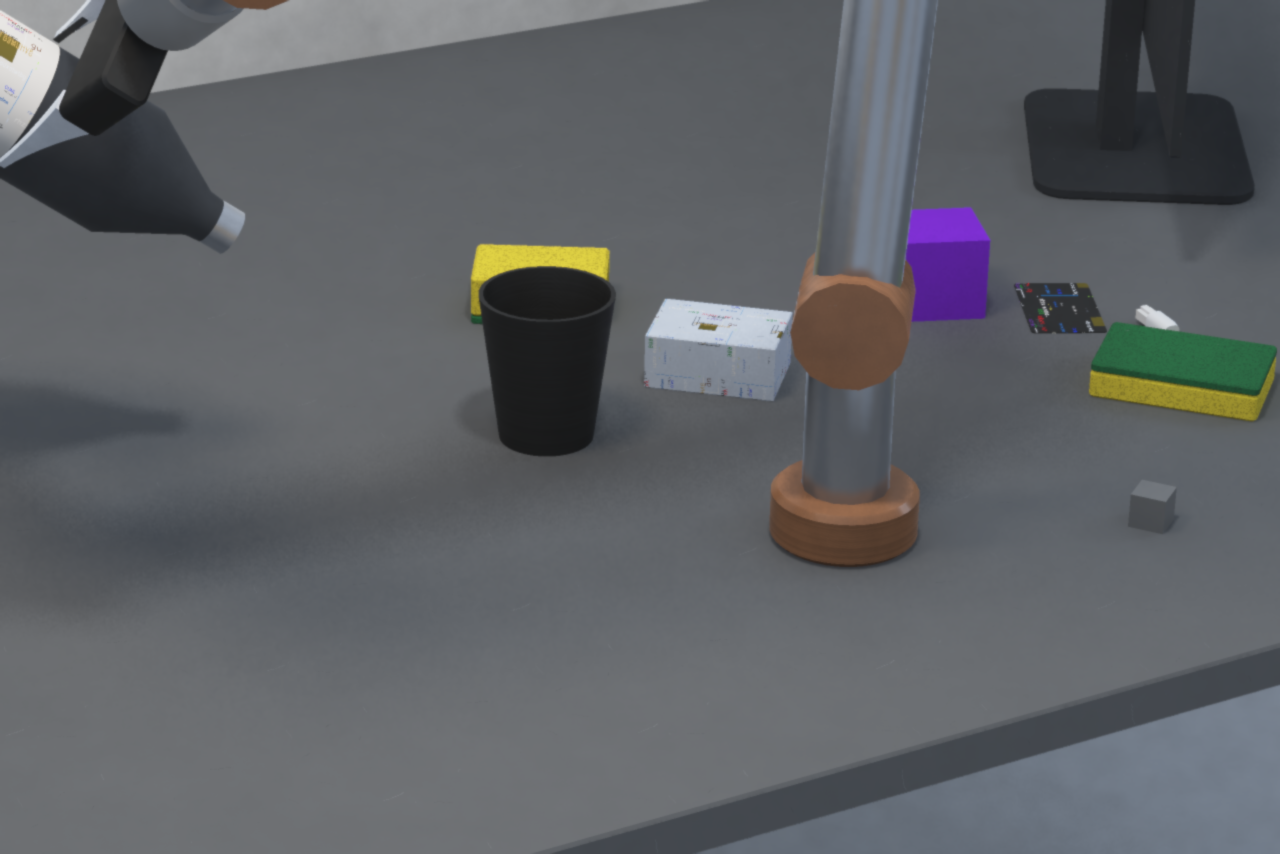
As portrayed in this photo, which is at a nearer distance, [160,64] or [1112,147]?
[160,64]

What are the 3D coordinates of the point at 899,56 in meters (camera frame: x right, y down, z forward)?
(0.149, -0.213, 2.014)

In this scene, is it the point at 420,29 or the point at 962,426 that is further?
the point at 420,29

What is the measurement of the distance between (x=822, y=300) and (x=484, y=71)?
0.90 m

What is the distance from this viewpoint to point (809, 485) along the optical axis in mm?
2153

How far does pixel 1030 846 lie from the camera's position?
3.21m

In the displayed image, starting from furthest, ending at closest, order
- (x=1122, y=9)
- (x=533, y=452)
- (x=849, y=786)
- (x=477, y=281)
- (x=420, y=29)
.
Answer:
1. (x=420, y=29)
2. (x=1122, y=9)
3. (x=477, y=281)
4. (x=533, y=452)
5. (x=849, y=786)

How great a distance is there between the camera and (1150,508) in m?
2.19

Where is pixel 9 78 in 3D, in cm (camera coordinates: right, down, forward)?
(-37.6, -20.8, 208.6)

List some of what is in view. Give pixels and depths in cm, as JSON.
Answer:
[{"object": "cube", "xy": [1152, 506], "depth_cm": 218.6}]

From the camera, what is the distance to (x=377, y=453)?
2.27 meters

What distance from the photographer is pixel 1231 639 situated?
2072 mm

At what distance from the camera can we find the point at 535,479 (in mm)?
2244

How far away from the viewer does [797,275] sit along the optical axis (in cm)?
254.5

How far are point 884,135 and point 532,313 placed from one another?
0.35m

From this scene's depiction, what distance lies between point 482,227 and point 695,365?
32.3cm

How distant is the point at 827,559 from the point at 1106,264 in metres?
0.53

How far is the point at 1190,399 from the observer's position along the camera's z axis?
7.692 feet
